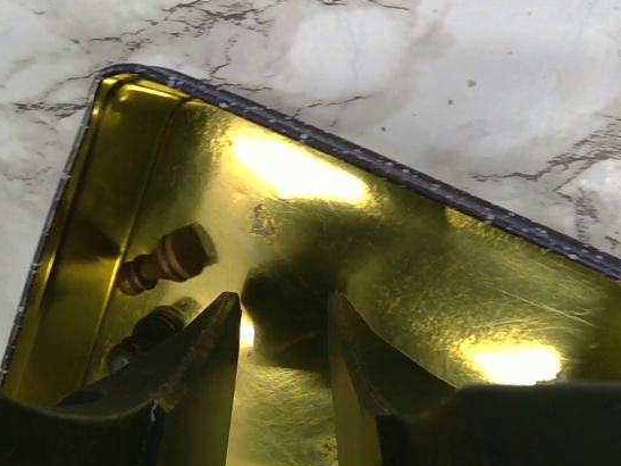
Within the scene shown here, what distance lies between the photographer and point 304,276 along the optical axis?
157 mm

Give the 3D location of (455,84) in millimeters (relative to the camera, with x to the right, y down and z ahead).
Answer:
(43, -43, 145)

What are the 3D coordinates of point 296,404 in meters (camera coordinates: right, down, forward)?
(-0.005, 0.058, 0.165)

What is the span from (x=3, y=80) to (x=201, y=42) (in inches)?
2.78

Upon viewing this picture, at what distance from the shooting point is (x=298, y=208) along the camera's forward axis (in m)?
0.15

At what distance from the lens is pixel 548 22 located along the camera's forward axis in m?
0.14

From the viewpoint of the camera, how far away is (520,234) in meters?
0.10

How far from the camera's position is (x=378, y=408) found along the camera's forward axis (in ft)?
0.21

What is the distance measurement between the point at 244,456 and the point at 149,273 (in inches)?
2.89

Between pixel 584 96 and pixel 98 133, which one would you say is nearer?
pixel 98 133

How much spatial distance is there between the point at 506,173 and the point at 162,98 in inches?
4.03

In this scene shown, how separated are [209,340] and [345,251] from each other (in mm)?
63

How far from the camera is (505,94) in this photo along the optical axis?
143mm

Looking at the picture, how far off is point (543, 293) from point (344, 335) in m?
0.07

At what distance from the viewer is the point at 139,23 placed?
155mm

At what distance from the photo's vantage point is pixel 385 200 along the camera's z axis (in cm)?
14.9

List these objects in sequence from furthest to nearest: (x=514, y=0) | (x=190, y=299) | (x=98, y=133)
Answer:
(x=190, y=299) → (x=514, y=0) → (x=98, y=133)

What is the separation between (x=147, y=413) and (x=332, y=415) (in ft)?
0.37

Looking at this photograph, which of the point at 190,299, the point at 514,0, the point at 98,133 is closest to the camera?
the point at 98,133

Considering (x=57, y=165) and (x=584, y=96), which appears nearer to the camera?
(x=584, y=96)

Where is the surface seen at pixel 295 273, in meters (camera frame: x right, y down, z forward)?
(-0.005, 0.013, 0.157)

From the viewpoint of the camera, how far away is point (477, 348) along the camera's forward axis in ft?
0.50
